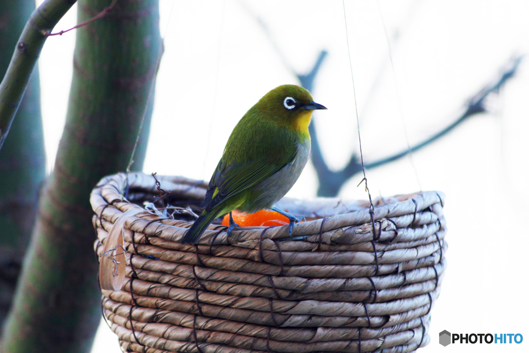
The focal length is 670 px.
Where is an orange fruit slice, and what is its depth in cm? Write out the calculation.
Pixel: (257, 218)
Edges: (222, 219), (288, 219)
Size in pixels = 288 - 222 = 66 px
Actual size ≈ 3.9 cm
Distance from the camera = focal length × actual size / size in pixels = 670 × 3.9 / 66 = 39.6 cm
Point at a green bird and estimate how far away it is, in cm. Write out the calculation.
Pixel: (260, 159)
Edges: (195, 243), (307, 91)
Size in pixels = √((307 - 195)² + (243 - 91)²) = 189 px
Actual size ≈ 10.2 cm
Distance from the camera = focal length × actual size / size in pixels = 670 × 10.2 / 189 = 36.2 cm
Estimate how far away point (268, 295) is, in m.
0.30
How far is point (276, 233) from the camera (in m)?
0.30
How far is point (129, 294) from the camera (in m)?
0.33
